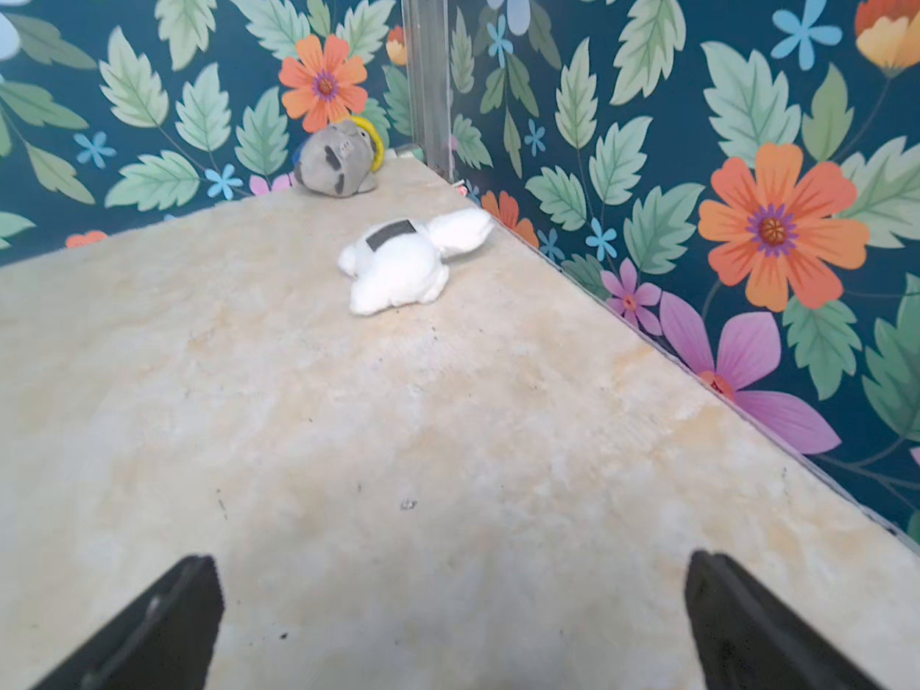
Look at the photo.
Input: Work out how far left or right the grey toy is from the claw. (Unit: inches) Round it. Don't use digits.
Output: Left four inches
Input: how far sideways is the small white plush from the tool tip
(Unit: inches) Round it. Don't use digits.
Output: Left one inch
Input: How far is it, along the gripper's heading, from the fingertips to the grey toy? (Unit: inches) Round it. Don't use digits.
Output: Fifteen inches
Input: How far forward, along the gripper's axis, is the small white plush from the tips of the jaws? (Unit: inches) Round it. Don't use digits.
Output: Nine inches
